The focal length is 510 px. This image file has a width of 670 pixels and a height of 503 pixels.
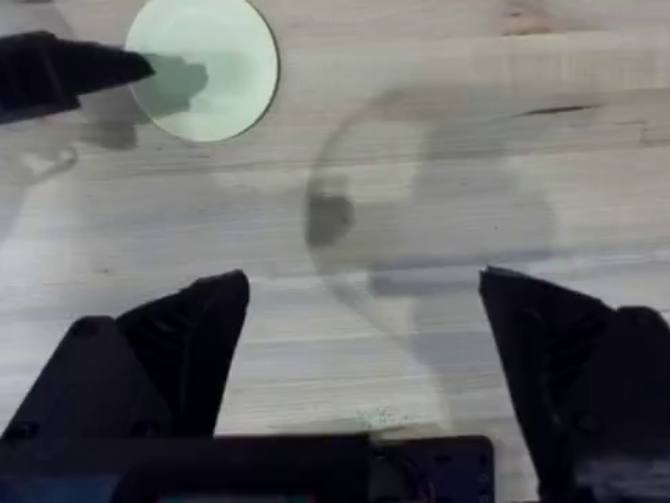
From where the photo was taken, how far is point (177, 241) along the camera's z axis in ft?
1.392

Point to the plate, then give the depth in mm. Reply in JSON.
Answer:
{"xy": [222, 63], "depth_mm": 390}

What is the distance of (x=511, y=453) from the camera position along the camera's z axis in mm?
447

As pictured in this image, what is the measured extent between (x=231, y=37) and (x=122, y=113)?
4.14 inches

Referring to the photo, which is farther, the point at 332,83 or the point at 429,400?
the point at 429,400

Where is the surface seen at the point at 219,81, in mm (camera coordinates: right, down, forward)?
(-87, -130, 392)

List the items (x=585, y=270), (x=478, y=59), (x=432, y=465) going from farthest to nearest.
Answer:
(x=432, y=465) > (x=585, y=270) > (x=478, y=59)

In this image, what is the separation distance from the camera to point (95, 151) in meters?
0.413

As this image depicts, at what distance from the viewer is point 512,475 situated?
1.482 feet

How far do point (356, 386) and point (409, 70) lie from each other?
264mm

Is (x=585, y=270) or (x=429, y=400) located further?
(x=429, y=400)

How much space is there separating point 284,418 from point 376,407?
0.081 m

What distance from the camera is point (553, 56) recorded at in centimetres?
38.3

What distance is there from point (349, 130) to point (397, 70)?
0.058 m

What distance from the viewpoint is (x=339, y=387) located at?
443 millimetres

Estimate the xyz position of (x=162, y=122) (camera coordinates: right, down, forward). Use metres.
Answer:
(-0.133, -0.100, 0.401)

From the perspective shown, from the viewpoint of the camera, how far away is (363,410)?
1.463 feet

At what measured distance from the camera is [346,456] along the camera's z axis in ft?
0.327
